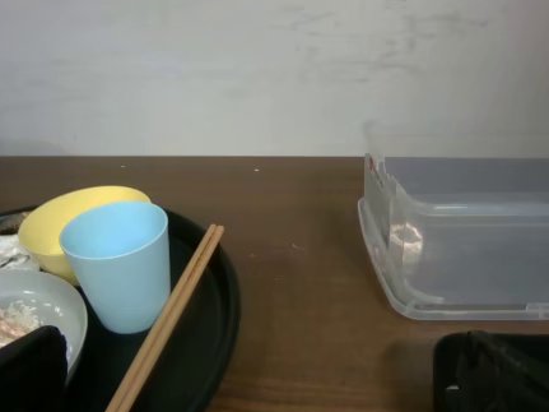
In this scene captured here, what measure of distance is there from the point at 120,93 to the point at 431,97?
44.2 cm

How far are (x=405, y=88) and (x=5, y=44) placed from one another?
56.7 cm

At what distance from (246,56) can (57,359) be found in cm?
52.3

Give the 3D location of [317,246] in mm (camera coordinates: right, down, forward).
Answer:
(44, 41, 426)

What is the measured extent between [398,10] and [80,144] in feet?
1.642

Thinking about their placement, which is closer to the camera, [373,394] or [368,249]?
[373,394]

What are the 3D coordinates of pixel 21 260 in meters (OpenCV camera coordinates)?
(-0.231, 0.050, 0.367)

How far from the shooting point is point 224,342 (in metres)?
0.292

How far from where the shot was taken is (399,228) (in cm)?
31.0

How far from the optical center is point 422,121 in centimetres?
58.9

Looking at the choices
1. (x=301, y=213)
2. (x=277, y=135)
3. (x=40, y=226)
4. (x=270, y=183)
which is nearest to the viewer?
(x=40, y=226)

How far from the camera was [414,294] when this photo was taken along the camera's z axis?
33.3 centimetres

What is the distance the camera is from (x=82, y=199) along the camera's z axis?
42.5 cm

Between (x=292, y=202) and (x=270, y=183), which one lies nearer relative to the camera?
(x=292, y=202)

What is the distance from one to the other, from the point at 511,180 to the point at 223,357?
400mm

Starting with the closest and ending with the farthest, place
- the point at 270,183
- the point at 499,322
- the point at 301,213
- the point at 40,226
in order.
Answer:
the point at 499,322
the point at 40,226
the point at 301,213
the point at 270,183

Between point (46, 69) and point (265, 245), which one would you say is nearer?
point (265, 245)

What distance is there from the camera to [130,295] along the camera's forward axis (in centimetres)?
29.2

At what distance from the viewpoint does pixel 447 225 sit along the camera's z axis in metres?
0.286

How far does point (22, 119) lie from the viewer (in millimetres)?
624

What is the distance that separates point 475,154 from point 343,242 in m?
0.185

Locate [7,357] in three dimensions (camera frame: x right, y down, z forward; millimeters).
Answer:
(-49, 28, 74)

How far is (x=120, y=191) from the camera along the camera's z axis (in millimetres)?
429
